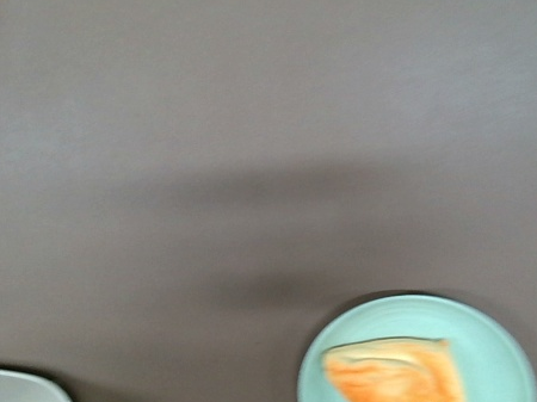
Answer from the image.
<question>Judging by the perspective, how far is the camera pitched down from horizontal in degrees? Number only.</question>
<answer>73</answer>
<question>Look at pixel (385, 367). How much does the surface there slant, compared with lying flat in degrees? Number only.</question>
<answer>42</answer>
